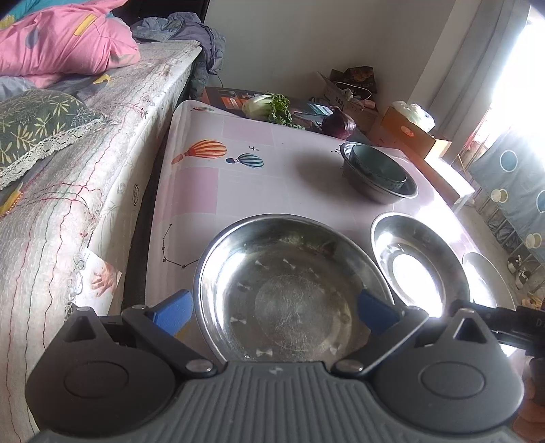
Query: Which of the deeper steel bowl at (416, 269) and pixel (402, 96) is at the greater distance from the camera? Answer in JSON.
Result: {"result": "pixel (402, 96)"}
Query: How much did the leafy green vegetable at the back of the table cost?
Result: The photo can't tell us what it cost.
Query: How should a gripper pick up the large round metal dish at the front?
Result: Pinch its rim and keep it level
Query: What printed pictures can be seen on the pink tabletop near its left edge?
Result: Striped hot-air balloons
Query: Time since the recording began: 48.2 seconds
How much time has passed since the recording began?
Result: 48.2 seconds
